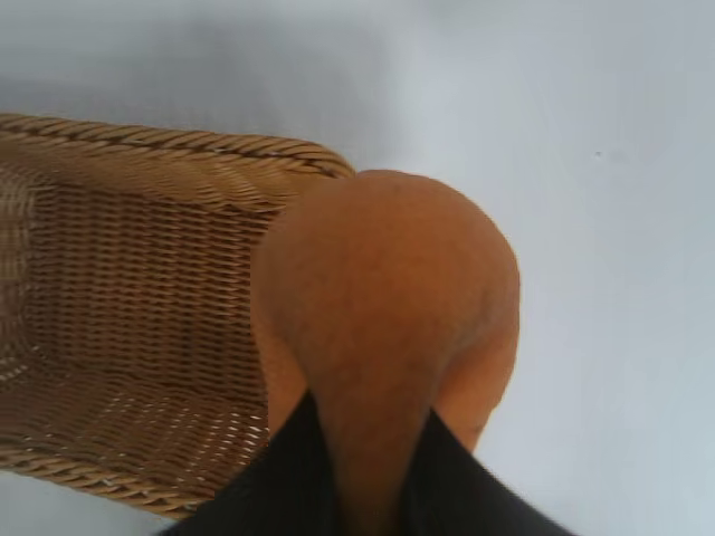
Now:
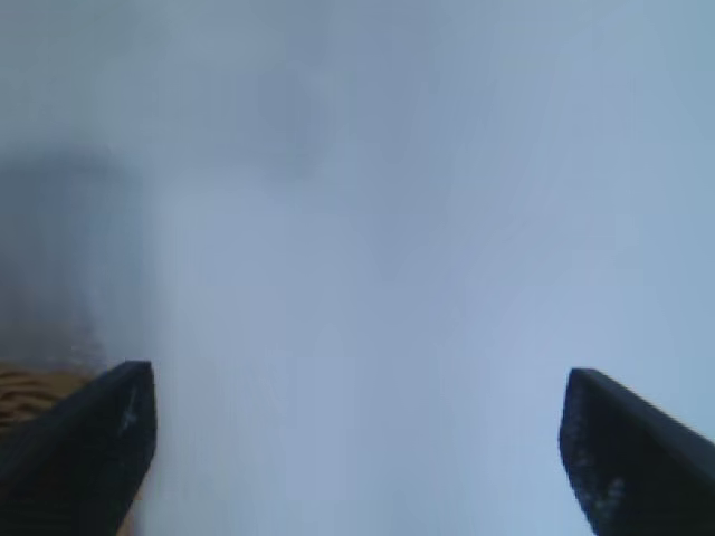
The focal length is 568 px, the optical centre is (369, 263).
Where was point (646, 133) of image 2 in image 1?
out of view
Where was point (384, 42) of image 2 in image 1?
out of view
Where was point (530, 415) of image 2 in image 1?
out of view
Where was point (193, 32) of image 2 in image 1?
out of view
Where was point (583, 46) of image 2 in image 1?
out of view
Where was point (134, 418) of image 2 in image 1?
on the gripper
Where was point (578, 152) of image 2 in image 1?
out of view
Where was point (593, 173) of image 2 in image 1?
out of view
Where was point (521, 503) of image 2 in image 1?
out of view
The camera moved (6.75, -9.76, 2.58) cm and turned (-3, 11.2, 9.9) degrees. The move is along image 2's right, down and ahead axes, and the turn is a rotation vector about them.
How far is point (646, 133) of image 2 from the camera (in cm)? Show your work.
Match in image 1: out of view, so can't triangulate
Depth ≈ 29.6 cm
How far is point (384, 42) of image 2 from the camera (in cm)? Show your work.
Match in image 1: out of view, so can't triangulate
Depth ≈ 28.5 cm
